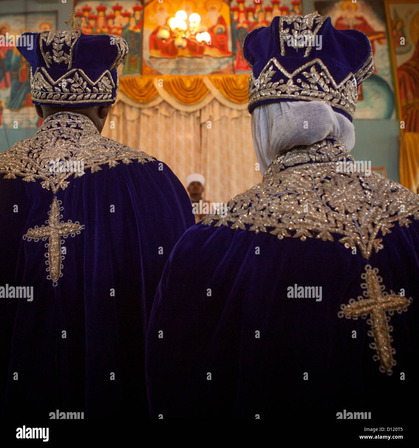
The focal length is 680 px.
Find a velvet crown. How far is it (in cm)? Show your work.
Position in the image: (307, 62)
Opposite edges: (244, 58), (373, 67)
Size in the image = √((373 − 244)² + (67 − 58)²) = 129 px
Real size ≈ 24.2 cm
Distance = focal length × real size / size in the image = 680 × 24.2 / 129 = 127.6 cm
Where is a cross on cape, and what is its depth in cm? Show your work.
Position in the image: (377, 316)
Opposite edges: (367, 265), (388, 374)
Size in the image = √((388 − 367)² + (374 − 265)²) = 111 px
Real size ≈ 19.2 cm
Distance = focal length × real size / size in the image = 680 × 19.2 / 111 = 117.6 cm
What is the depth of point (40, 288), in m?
1.344
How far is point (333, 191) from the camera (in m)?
1.208
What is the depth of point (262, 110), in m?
1.281
